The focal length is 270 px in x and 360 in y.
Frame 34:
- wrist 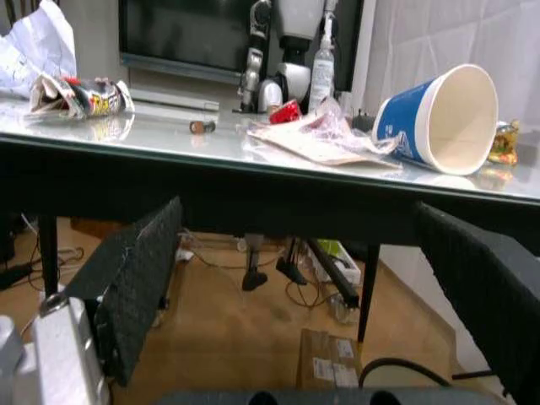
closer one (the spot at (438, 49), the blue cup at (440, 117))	blue cup at (440, 117)
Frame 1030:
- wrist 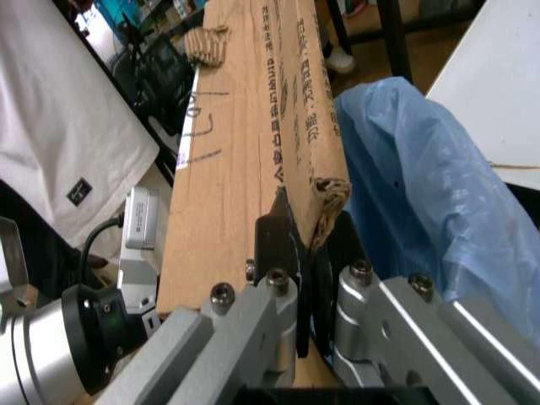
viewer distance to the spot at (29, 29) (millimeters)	568
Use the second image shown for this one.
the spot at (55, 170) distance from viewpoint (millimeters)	606
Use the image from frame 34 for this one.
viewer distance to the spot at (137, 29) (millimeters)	2145
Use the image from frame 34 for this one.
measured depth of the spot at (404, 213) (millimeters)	225
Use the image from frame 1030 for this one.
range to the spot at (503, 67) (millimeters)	300
